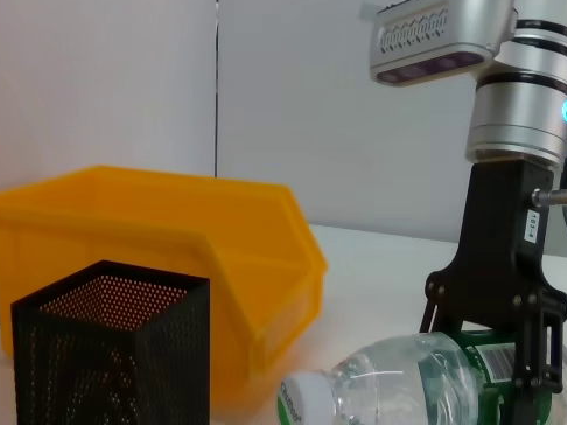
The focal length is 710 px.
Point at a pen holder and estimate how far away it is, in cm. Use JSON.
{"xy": [113, 349], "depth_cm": 32.2}
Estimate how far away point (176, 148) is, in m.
0.842
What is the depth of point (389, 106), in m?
0.846
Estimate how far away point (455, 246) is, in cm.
81.2
